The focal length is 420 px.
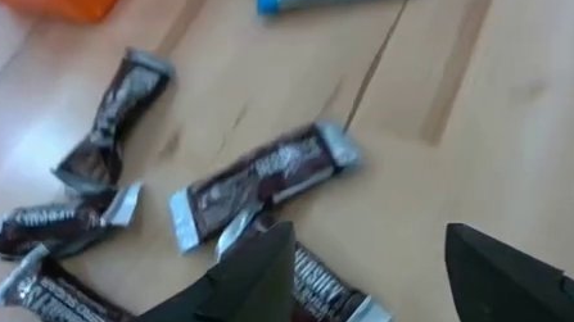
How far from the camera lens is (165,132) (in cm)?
23.0

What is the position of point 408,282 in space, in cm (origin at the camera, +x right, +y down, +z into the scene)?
(5.0, 5.0, 16.4)

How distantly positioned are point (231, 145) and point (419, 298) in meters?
0.12

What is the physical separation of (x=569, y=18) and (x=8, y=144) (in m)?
0.32

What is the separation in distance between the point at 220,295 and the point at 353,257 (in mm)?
115

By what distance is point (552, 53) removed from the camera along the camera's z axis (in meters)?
0.19

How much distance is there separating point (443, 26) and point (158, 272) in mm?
188

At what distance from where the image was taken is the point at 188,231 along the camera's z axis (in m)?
0.19

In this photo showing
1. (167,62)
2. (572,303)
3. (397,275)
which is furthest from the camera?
(167,62)

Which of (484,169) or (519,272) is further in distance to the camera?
(484,169)

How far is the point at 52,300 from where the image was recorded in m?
0.18

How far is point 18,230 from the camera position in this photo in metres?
0.20

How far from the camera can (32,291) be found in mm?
187

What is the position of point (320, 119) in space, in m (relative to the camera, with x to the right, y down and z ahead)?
(0.017, -0.021, 0.209)

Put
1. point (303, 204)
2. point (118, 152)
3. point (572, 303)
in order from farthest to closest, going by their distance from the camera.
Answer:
1. point (118, 152)
2. point (303, 204)
3. point (572, 303)

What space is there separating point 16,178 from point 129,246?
3.42 inches

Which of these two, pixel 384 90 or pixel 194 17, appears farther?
pixel 194 17

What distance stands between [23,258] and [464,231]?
0.20 meters

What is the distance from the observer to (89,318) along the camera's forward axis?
0.18m

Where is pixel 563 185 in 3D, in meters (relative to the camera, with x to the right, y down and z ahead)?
(0.117, 0.010, 0.164)

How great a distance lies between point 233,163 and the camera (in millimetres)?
211

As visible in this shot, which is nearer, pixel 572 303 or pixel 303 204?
pixel 572 303

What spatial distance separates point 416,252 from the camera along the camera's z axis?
0.552 feet
